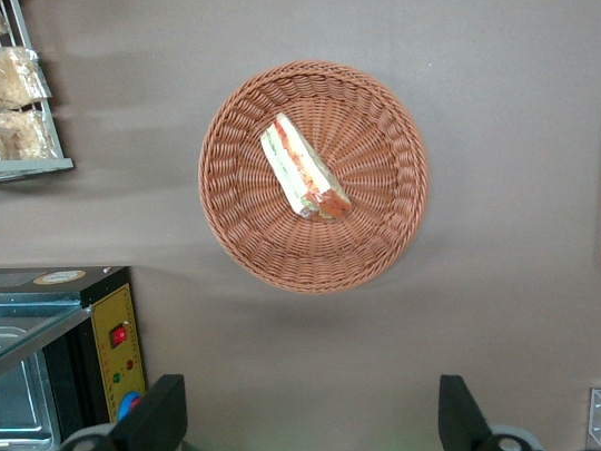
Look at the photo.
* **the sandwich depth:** 50.2 centimeters
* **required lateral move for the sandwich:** Left
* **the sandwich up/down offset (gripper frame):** Up by 8.5 centimeters
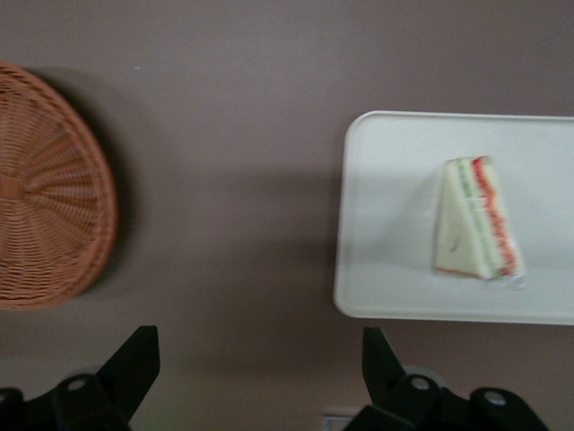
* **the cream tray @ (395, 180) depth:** 42.0 centimeters
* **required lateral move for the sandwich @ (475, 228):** Right
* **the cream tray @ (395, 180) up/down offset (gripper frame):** Up by 5.6 centimeters
